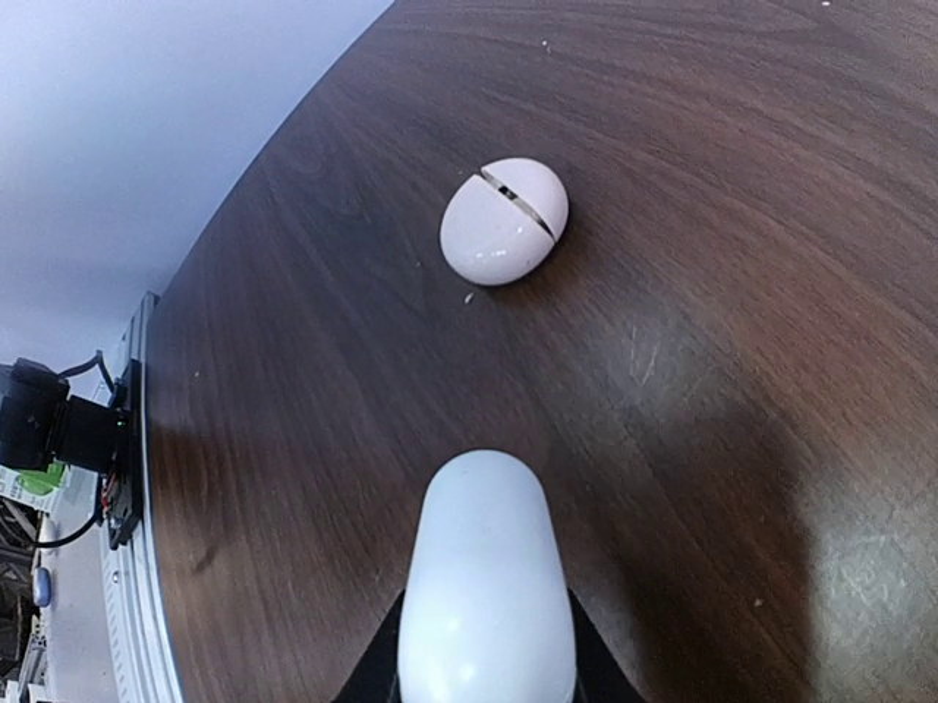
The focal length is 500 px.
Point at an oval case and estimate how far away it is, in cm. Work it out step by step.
Pixel: (506, 220)
Edge pixels: (454, 271), (553, 172)
Span in the image = sqrt((553 - 454)^2 + (271 - 172)^2) = 140 px
Real span: about 5.1 cm
Depth = focal length * real span / span in the image = 500 * 5.1 / 140 = 18.2 cm
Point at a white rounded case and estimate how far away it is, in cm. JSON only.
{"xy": [484, 563], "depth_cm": 7.3}
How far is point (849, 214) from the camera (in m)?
0.114
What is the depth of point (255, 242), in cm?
34.4
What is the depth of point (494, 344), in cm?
17.5
